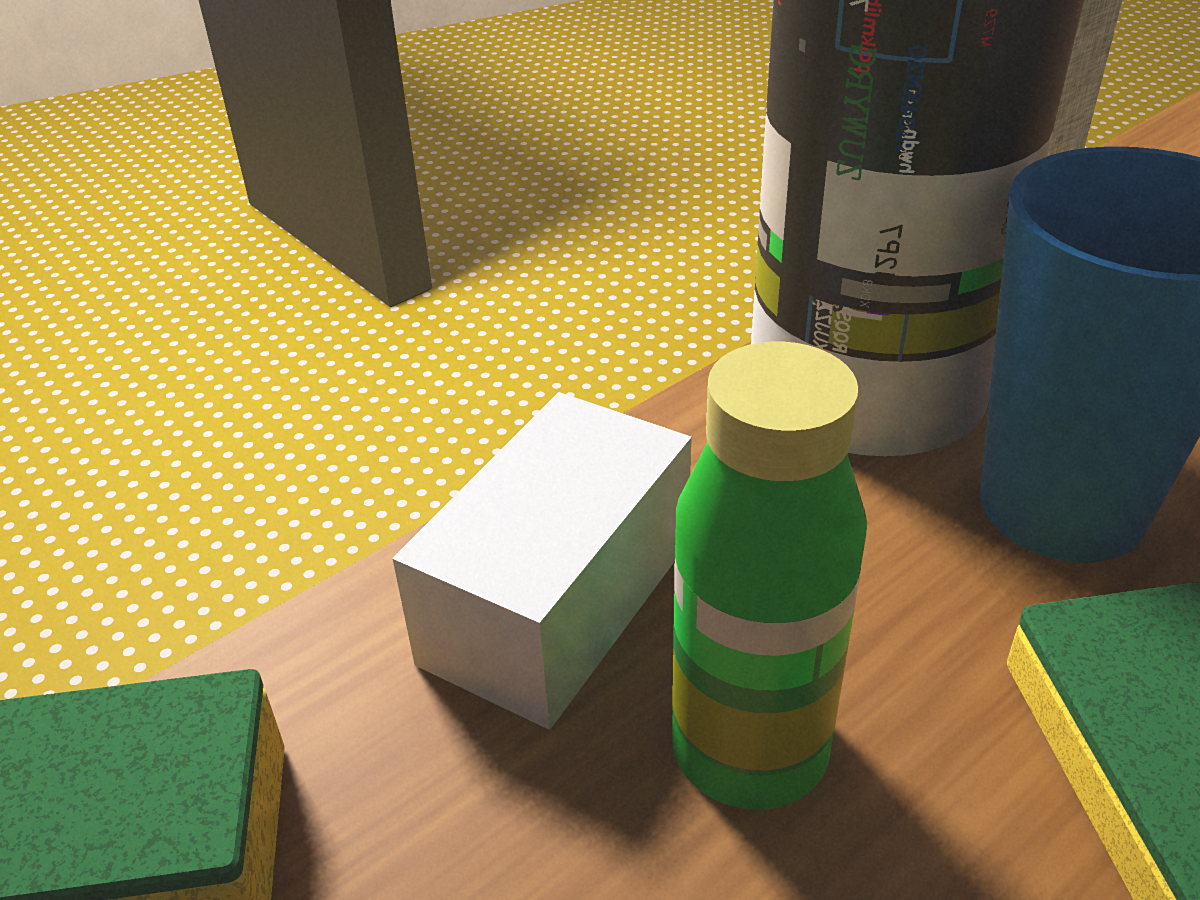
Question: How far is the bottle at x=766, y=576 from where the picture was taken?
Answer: 0.238 meters.

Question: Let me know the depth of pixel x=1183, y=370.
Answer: Looks like 0.297 meters.

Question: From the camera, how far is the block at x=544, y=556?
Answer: Estimated at 0.302 meters.

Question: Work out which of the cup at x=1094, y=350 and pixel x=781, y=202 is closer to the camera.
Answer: The cup at x=1094, y=350 is closest.

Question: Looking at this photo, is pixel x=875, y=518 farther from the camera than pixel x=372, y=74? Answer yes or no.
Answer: no

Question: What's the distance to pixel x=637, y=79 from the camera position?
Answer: I'd estimate 2.314 meters.

